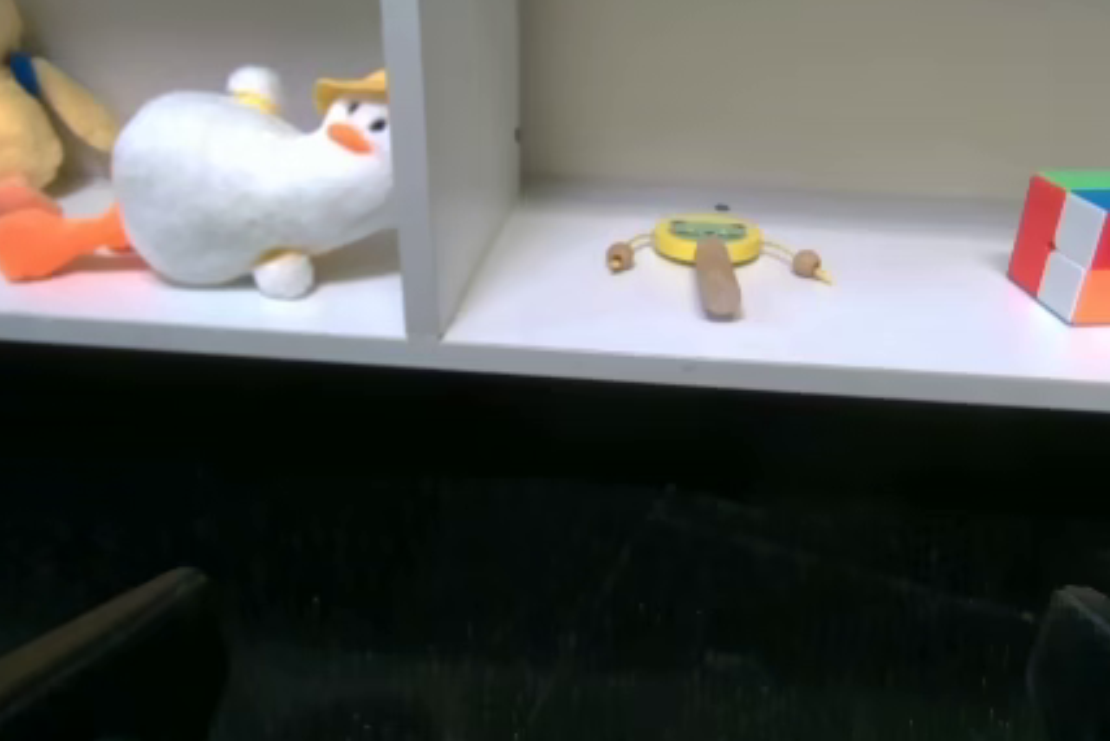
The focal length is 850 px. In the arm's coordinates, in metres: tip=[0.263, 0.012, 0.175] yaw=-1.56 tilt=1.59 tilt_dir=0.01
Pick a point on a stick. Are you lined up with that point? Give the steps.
Stick: pixel (716, 253)
Going straight down, the gripper lands: below the image
Gap right in the image ≈ 0.033 m
Gap up in the image ≈ 0.272 m
Image right, in the arm's axes = (cos(yaw), sin(yaw)) = (cos(-1.56), sin(-1.56)) = (0.011, -1.000)
Image up, in the arm's axes = (-sin(yaw), cos(yaw)) = (1.000, 0.011)
Move = gap right · image right + gap up · image up = 0.033 · (0.011, -1.000) + 0.272 · (1.000, 0.011) = (0.272, -0.030) m
Goal = tip + move = (0.263, 0.012) + (0.272, -0.030) = (0.535, -0.018) m
Length of the move = √(0.272² + (-0.030)²) = 0.274 m
Lined up (within 0.02 m)? 0.274 ≥ 0.02, so no
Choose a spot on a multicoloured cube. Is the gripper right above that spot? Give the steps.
Multicoloured cube: pixel (1106, 245)
Going straight down, the gripper lands: below the image
Gap right in the image ≈ 0.182 m
Gap up in the image ≈ 0.238 m
Image right, in the arm's axes = (cos(yaw), sin(yaw)) = (cos(-1.56), sin(-1.56)) = (0.011, -1.000)
Image up, in the arm's axes = (-sin(yaw), cos(yaw)) = (1.000, 0.011)
Move = gap right · image right + gap up · image up = 0.182 · (0.011, -1.000) + 0.238 · (1.000, 0.011) = (0.240, -0.179) m
Goal = tip + move = (0.263, 0.012) + (0.240, -0.179) = (0.503, -0.167) m
Length of the move = √(0.240² + (-0.179)²) = 0.299 m
Lined up (within 0.02 m)? 0.299 ≥ 0.02, so no
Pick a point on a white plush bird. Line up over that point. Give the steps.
White plush bird: pixel (230, 185)
Going straight down, the gripper lands: below the image
Gap right in the image ≈ -0.153 m
Gap up in the image ≈ 0.227 m
Image right, in the arm's axes = (cos(yaw), sin(yaw)) = (cos(-1.56), sin(-1.56)) = (0.011, -1.000)
Image up, in the arm's axes = (-sin(yaw), cos(yaw)) = (1.000, 0.011)
Move = gap right · image right + gap up · image up = -0.153 · (0.011, -1.000) + 0.227 · (1.000, 0.011) = (0.225, 0.155) m
Goal = tip + move = (0.263, 0.012) + (0.225, 0.155) = (0.488, 0.167) m
Length of the move = √(0.225² + 0.155²) = 0.273 m
Lined up before the move (within 0.02 m)? 0.273 ≥ 0.02, so no
